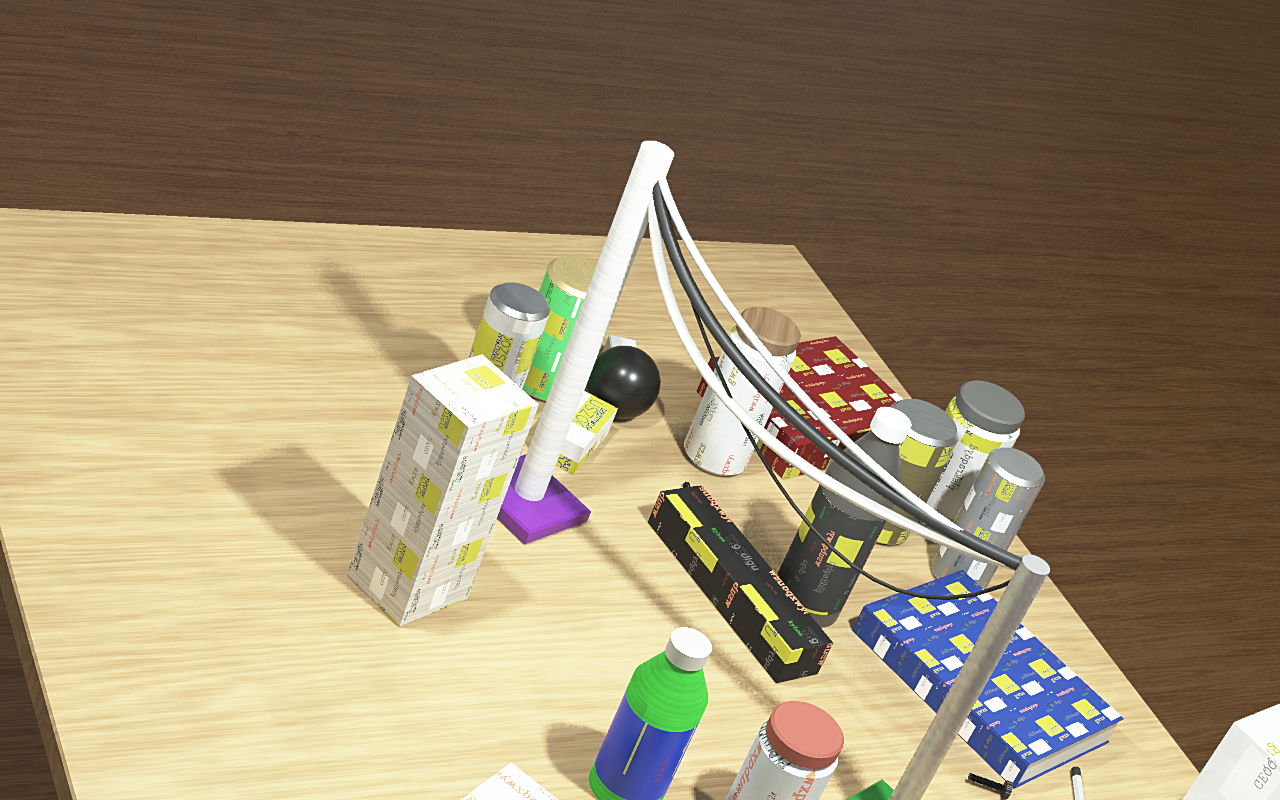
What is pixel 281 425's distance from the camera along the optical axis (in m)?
1.760

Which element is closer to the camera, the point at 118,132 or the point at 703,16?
the point at 118,132

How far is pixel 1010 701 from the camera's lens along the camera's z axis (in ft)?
5.673

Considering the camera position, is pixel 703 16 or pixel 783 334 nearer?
pixel 783 334

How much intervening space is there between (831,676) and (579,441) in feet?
0.977

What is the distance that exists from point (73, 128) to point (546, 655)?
204.9 centimetres

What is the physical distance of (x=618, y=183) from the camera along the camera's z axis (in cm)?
384.1

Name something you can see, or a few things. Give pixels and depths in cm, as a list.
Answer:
- ball [625,380]: 188.3 cm
- jar [713,422]: 187.4 cm

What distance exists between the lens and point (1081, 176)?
4.542 metres

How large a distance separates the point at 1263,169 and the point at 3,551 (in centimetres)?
393.1

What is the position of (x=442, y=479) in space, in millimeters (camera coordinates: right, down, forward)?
(-143, 58, 1533)

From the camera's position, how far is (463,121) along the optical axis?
3.840 m

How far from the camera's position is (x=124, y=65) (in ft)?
11.841

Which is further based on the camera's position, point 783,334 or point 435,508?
point 783,334

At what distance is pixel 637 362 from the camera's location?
1.891 metres

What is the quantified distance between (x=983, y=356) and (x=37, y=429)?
7.771 ft

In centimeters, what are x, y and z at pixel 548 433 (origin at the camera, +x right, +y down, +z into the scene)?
(-7.4, 2.7, 172.3)

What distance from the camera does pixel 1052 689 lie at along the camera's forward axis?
176.1 centimetres
